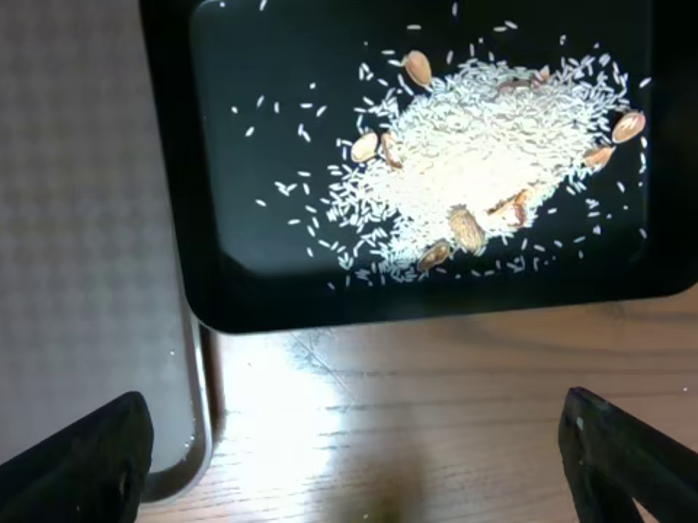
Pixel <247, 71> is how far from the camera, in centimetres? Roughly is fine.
Approx. 26 centimetres

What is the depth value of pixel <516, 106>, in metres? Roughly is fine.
Approx. 0.26 metres

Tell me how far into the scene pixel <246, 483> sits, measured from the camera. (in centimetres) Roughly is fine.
Approx. 31 centimetres

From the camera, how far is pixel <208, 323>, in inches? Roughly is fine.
Approx. 10 inches

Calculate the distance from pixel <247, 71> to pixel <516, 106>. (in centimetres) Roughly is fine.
Approx. 15 centimetres

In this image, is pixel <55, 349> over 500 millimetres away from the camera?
Nope

